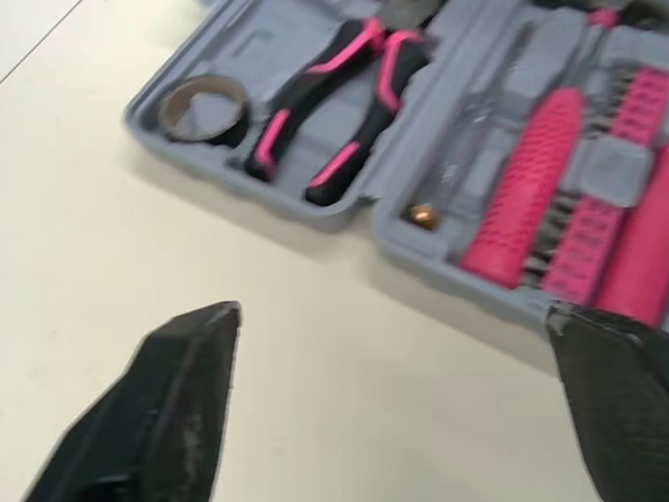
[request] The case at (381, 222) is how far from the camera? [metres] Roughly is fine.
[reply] 0.20 metres
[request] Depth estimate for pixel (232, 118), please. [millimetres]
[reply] 236 millimetres
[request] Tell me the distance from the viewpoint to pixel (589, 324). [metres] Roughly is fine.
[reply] 0.08 metres
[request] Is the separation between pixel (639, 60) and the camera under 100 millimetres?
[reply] No
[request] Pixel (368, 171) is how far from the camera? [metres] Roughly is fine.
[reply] 0.21 metres
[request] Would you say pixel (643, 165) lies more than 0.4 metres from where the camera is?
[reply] No
